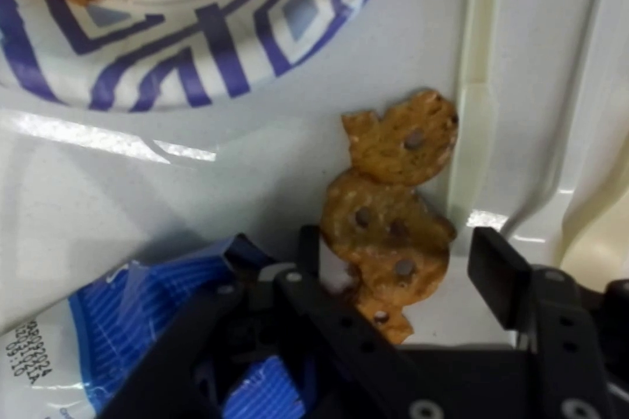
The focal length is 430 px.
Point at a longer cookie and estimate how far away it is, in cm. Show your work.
Position in the image: (378, 220)
Edge pixels: (324, 207), (447, 245)
Apparent size = sqrt((447 - 324)^2 + (245 - 207)^2) = 129 px
True size: about 5.1 cm
Distance = focal length * true size / apparent size = 430 * 5.1 / 129 = 17.0 cm
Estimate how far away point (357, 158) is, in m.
0.158
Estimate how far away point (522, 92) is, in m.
0.161
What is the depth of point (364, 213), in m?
0.159
